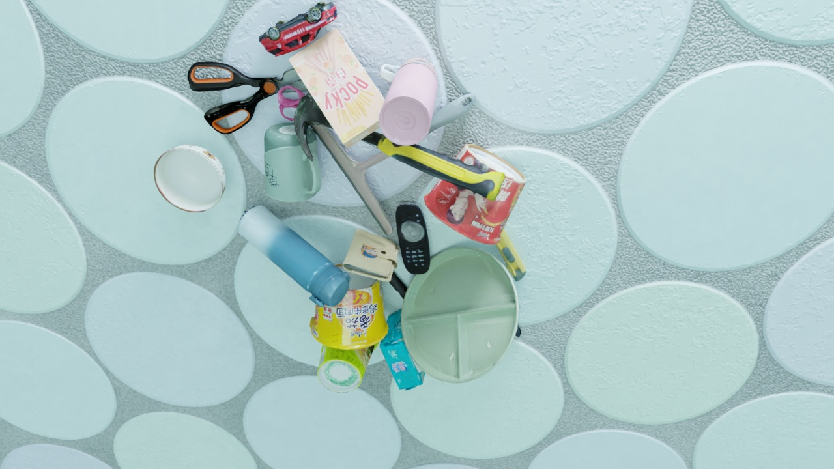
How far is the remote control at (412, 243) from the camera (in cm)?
103.1
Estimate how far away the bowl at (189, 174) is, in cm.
98.7
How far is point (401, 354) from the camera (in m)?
1.09
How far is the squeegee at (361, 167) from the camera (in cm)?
92.9
